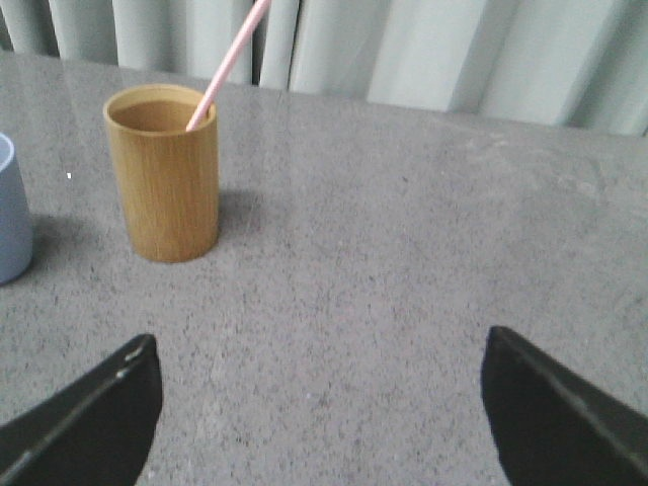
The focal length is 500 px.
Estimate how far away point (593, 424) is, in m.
0.07
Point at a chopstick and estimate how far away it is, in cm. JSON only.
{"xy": [230, 60], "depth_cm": 38.4}
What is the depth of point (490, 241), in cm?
51.6
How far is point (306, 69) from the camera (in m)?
0.70
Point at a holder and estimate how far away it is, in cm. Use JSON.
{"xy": [164, 175], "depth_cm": 37.4}
